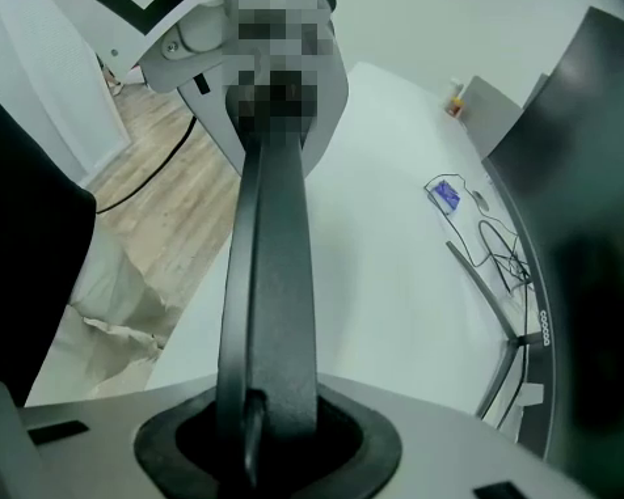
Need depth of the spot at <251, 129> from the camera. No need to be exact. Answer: ~12 centimeters.
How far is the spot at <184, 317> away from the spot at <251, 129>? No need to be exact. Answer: ~19 centimeters.
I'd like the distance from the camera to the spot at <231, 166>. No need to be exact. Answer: ~136 centimeters.
